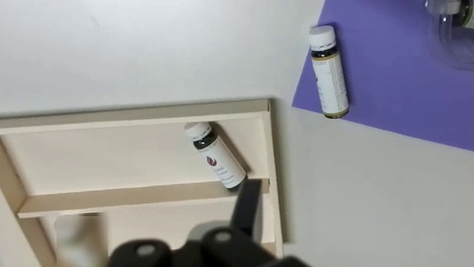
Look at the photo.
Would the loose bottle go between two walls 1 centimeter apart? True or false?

false

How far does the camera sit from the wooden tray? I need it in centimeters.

approximately 42 centimeters

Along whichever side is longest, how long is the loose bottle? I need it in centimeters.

approximately 8 centimeters

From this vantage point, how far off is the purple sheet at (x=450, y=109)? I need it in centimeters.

approximately 42 centimeters

